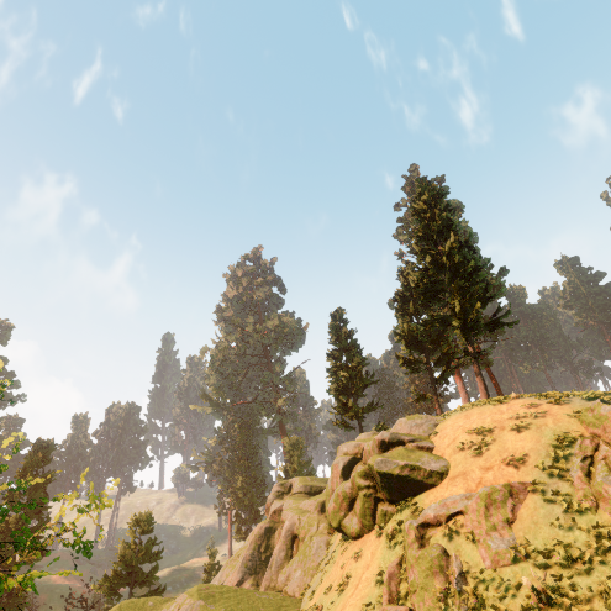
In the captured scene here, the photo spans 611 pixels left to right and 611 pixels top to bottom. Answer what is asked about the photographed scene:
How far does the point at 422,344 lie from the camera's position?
33.8m

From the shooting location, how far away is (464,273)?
77.0ft

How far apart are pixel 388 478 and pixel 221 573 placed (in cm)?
2160

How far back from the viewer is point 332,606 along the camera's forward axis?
49.1ft

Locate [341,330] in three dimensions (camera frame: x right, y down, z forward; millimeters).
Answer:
(3747, 2732, 41185)

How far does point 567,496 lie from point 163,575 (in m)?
79.2

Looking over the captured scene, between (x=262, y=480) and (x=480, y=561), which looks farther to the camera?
(x=262, y=480)

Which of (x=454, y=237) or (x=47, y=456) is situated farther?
(x=47, y=456)

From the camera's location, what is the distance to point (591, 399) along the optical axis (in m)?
15.0

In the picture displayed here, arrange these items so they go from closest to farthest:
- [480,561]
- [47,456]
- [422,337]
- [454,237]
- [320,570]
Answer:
1. [480,561]
2. [320,570]
3. [454,237]
4. [422,337]
5. [47,456]

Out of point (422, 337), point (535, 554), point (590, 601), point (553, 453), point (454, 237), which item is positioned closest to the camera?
point (590, 601)

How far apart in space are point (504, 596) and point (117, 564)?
38235 mm

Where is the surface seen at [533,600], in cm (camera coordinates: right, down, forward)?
(555, 719, 927)

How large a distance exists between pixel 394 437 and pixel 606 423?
813cm

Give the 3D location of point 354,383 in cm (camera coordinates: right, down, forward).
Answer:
(462, 739, 3657)

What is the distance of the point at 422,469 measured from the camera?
15.1 metres

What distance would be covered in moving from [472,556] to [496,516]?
1406 millimetres

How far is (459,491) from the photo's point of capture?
1375 cm

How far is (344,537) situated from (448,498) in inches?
319

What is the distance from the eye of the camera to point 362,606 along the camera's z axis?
13389 mm

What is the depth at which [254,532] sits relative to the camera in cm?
3036

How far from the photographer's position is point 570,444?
42.4ft

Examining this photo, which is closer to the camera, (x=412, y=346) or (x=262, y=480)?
(x=412, y=346)
